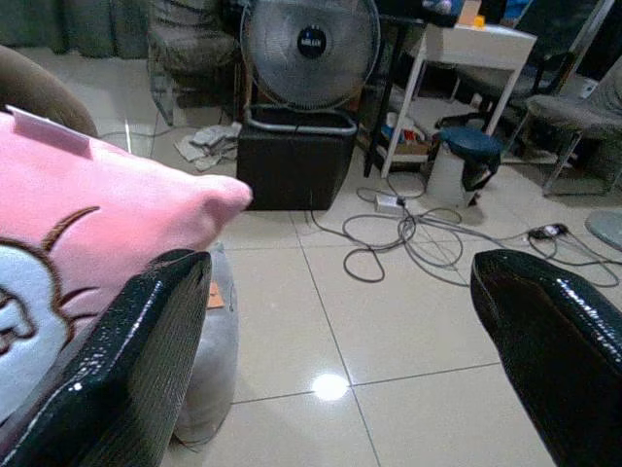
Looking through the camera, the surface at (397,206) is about 162.9 cm away.
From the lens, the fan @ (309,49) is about 126.8 cm away.
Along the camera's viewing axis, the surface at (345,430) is 89.5 cm out.
